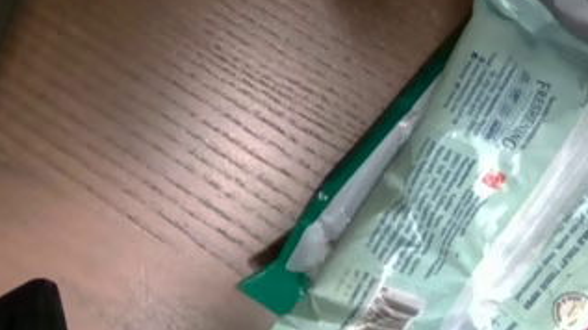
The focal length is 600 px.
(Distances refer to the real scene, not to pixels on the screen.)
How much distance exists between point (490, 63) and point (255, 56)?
7.8cm

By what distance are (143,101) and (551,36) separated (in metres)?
0.133

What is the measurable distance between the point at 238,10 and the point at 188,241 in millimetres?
88

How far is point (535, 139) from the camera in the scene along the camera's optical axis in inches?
6.10

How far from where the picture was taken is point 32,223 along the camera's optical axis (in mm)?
238

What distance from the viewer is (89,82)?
21.2 cm

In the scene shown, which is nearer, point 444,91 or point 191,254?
point 444,91

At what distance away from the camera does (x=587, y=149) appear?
0.153 m

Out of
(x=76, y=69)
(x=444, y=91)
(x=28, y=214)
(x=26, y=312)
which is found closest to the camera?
(x=26, y=312)

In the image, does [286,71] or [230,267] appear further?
[230,267]

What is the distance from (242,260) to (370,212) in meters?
0.067

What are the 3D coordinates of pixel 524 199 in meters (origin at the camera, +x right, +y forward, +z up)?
(0.063, 0.162, -0.009)

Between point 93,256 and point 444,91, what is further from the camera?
point 93,256

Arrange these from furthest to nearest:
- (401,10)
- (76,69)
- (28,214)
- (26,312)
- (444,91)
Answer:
(28,214), (76,69), (401,10), (444,91), (26,312)

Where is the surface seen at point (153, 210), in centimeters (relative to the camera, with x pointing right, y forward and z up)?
(-5.1, 22.6, -1.6)

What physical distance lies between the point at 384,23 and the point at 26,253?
164 mm

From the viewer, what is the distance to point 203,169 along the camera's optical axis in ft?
0.707

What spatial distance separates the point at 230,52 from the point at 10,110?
8.6 centimetres

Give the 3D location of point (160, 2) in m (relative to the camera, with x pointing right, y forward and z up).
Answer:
(-0.044, 0.196, 0.054)

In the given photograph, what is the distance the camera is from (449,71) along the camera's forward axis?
158 mm

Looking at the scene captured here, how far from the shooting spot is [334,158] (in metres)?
0.204

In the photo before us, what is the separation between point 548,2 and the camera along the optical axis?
0.163m

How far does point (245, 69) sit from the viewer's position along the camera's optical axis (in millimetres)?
199
